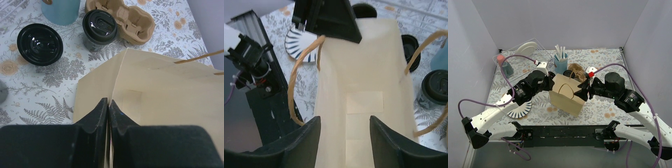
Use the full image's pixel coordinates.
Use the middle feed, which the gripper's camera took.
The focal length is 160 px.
(1) Is it a move to the right to line the TCP up with the bag seen at (364,101)? Reply YES or NO.
Solution: YES
(2) Is it a move to the right to line the TCP up with the takeout coffee seen at (439,86)? Reply YES or NO.
Solution: YES
(3) The bag seen at (364,101) — how far ahead of the fingertips along the approach axis? Report lengths in centimeters.
Solution: Approximately 19 cm
(4) How far must the end effector move forward until its tips are level with the takeout coffee seen at (439,86)? Report lengths in centimeters.
Solution: Approximately 18 cm
